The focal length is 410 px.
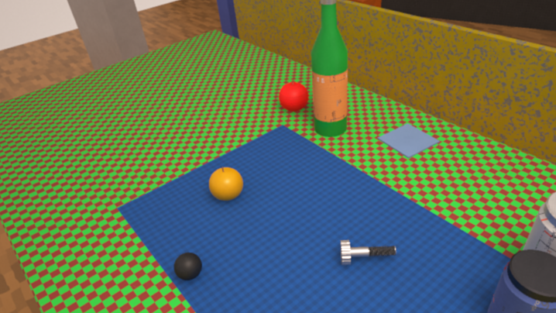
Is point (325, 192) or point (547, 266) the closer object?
point (547, 266)

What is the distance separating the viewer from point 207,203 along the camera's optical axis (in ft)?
2.588

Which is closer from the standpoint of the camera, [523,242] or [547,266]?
[547,266]

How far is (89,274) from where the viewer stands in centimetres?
67.5

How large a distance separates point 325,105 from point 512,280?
0.518 metres

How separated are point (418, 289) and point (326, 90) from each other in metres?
0.444

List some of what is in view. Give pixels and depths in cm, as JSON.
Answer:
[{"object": "ball", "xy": [187, 266], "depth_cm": 62.1}, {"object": "bottle", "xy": [329, 73], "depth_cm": 84.1}]

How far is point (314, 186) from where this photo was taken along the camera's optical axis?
80.0 cm

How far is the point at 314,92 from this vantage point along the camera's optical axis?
891 mm

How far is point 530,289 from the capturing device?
0.450 meters

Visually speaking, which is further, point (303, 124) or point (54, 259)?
point (303, 124)

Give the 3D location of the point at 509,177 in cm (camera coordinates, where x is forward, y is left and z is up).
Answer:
(76.7, -44.1, -4.0)

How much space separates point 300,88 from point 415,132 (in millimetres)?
288

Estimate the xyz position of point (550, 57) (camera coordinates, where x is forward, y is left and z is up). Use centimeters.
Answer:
(81.2, -54.5, 19.8)

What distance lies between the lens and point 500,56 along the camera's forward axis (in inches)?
35.00

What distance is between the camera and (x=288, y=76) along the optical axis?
1.204 m

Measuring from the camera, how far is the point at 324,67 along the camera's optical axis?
0.836m

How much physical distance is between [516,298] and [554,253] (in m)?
0.086
